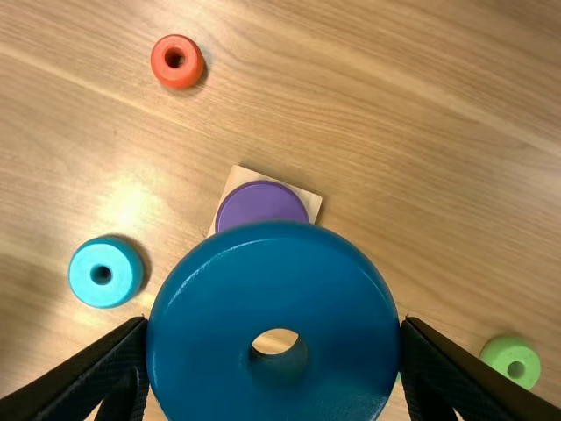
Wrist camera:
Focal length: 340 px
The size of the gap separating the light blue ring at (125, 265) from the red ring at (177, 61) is 138 mm.
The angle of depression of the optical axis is 84 deg.
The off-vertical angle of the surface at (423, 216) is 90 deg.
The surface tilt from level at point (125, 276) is 2 deg.
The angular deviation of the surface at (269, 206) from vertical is 89 deg.
